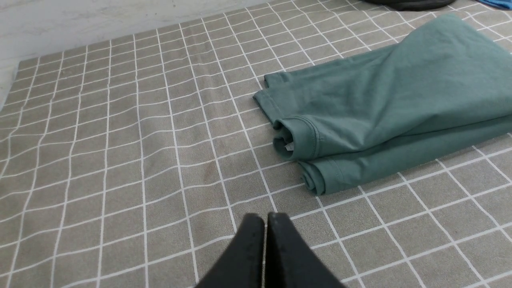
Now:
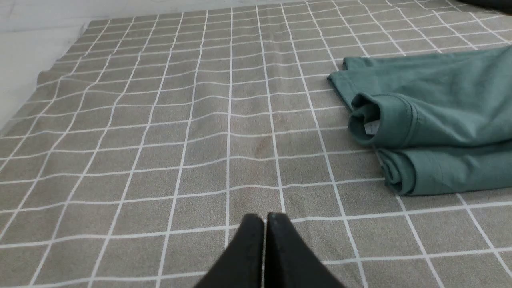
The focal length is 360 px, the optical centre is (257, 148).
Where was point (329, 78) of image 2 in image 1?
[255, 97]
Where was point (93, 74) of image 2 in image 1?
[39, 124]
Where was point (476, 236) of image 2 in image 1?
[372, 217]
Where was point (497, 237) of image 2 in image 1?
[386, 214]
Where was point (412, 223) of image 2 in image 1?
[328, 215]
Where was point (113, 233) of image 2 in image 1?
[101, 274]
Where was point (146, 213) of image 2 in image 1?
[124, 252]
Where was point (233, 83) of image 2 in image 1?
[174, 113]
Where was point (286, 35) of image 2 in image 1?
[212, 55]
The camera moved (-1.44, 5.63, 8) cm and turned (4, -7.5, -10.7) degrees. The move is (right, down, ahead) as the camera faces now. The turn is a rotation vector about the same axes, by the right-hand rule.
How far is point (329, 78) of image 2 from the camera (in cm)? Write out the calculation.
Match in image 1: (255, 97)
Lens distortion: small
Corrected for the turn = (255, 97) rotated by (-4, 7.5, 10.7) degrees = (309, 127)
Disparity in y = 127 − 78 = 49 px
Pixels from centre = 127 − 148 = -21 px
Depth = (focal length × move down − pixels from centre × move ahead) ÷ disparity = (360 × 5.63 − (-21) × 8) ÷ 49 = (2026.8 − (-168)) ÷ 49 = 2194.8 ÷ 49 = 44.8 cm
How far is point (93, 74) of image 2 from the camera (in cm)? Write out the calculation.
Match in image 1: (39, 124)
Lens distortion: small
Corrected for the turn = (39, 124) rotated by (-4, 7.5, 10.7) degrees = (105, 117)
Disparity in y = 117 − 74 = 43 px
Pixels from centre = 117 − 148 = -31 px
Depth = (focal length × move down − pixels from centre × move ahead) ÷ disparity = (360 × 5.63 − (-31) × 8) ÷ 43 = (2026.8 − (-248)) ÷ 43 = 2274.8 ÷ 43 = 52.9 cm
